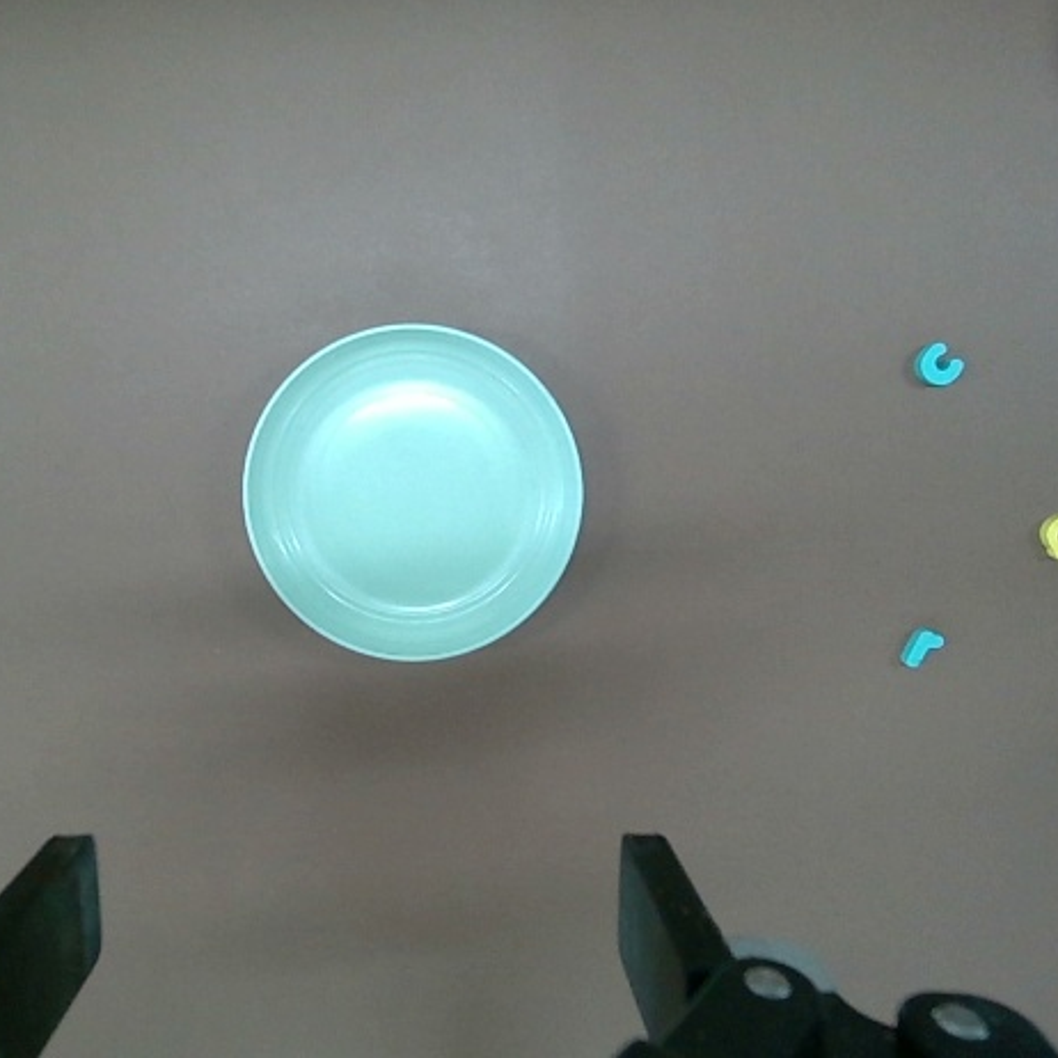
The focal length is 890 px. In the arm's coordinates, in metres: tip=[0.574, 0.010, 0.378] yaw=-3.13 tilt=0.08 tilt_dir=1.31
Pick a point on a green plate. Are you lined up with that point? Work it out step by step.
Green plate: pixel (413, 493)
Going straight down, the gripper lands at: (413, 518)
Gap right in the picture ≈ 0.000 m
Gap up in the picture ≈ 0.015 m
Picture right, in the arm's axes = (cos(yaw), sin(yaw)) = (cos(-3.13), sin(-3.13)) = (-1.000, -0.012)
Picture up, in the arm's axes = (-sin(yaw), cos(yaw)) = (0.012, -1.000)
Move = gap right · picture right + gap up · picture up = 0.000 · (-1.000, -0.012) + 0.015 · (0.012, -1.000) = (0.000, -0.015) m
New position = tip + move = (0.574, 0.010) + (0.000, -0.015) = (0.574, -0.005) m
Distance to move = √(0.000² + (-0.015)²) = 0.015 m
Lined up (within 0.02 m)? 0.015 < 0.02, so yes
